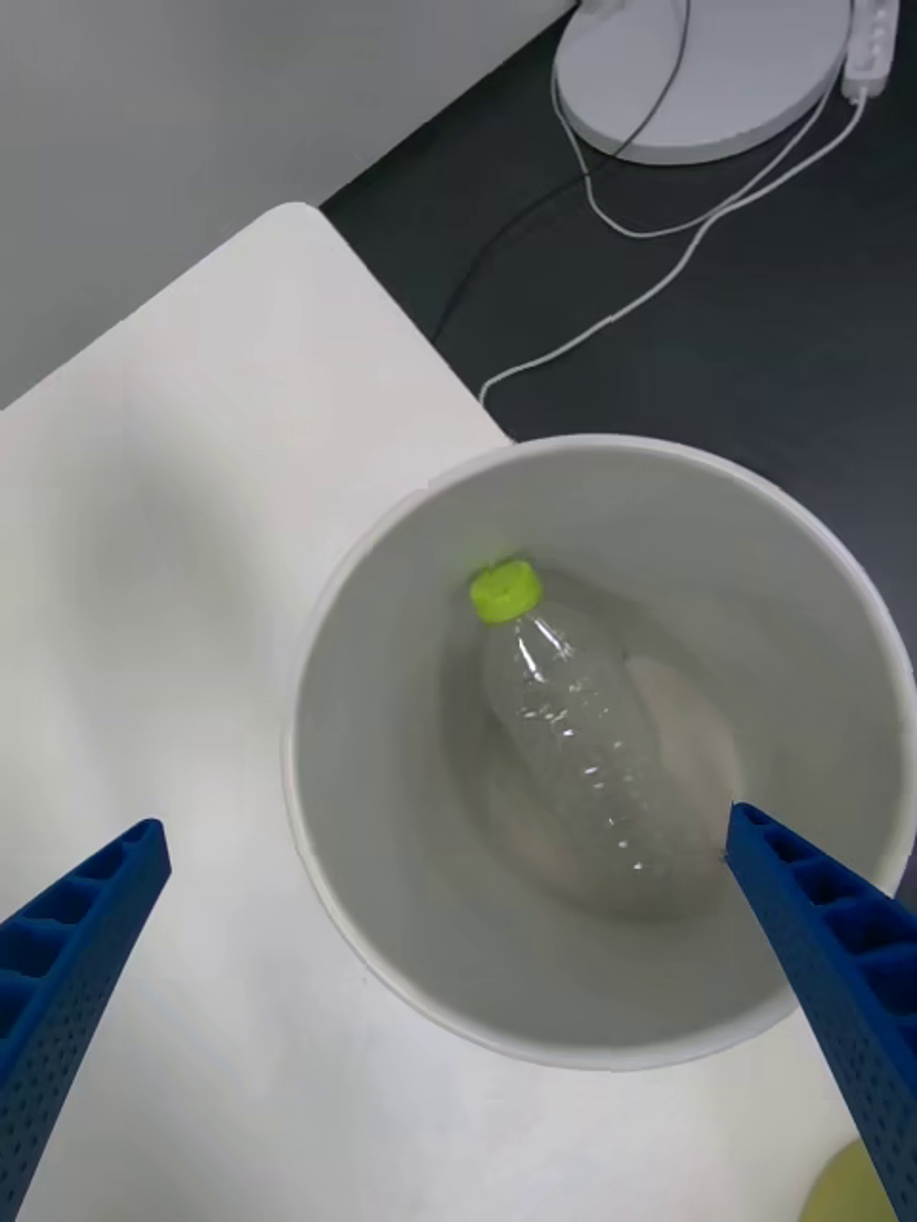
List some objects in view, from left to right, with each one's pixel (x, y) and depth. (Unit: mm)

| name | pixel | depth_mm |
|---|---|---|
| yellow-green round object | [503, 592] | 333 |
| clear plastic bottle | [566, 697] | 342 |
| white round base | [749, 69] | 1480 |
| white trash bin | [770, 669] | 346 |

